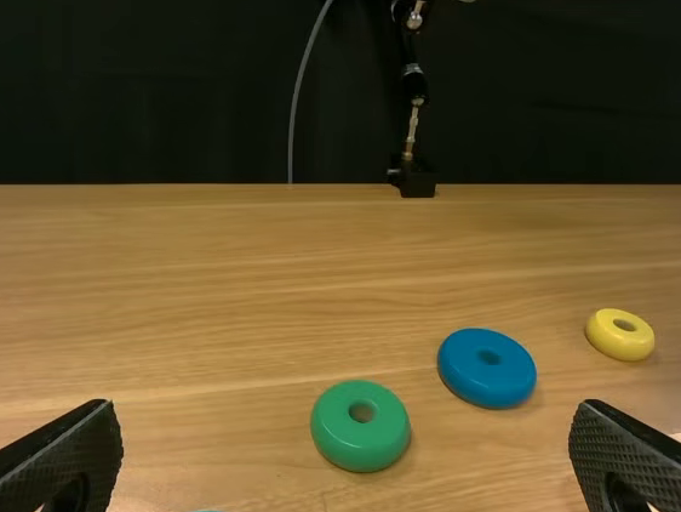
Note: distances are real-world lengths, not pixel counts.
Straight-line distance, the spot at pixel (110, 456) to the spot at pixel (574, 380): 13.4 inches.
The depth of the spot at pixel (27, 430) is 10.2 inches.
In the real scene, the spot at pixel (27, 430) and the spot at pixel (211, 374) are separated by 4.2 inches, point to point.
The spot at pixel (118, 231) and the spot at pixel (309, 69) sit about 12.5 inches from each other.
The distance from the camera to the spot at pixel (118, 231) is 18.3 inches.
By my estimate, the spot at pixel (110, 456) is 3.0 inches from the camera.
